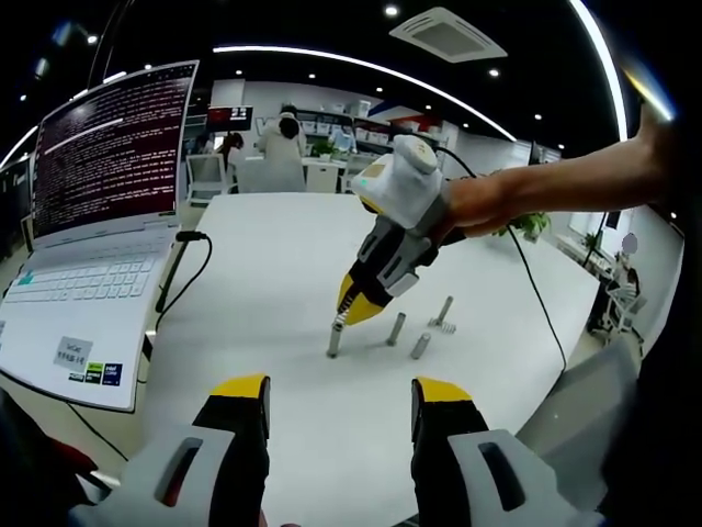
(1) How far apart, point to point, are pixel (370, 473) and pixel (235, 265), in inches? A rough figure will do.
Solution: Close to 18 inches.
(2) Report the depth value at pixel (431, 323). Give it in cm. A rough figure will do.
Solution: The camera is 39 centimeters from pixel (431, 323).
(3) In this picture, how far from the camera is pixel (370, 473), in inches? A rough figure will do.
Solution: Around 7 inches.
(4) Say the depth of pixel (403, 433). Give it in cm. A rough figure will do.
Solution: 22 centimeters from the camera.
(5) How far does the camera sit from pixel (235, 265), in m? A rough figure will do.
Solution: Estimated at 0.46 meters.
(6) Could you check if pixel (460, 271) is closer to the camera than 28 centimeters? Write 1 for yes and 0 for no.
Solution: 0
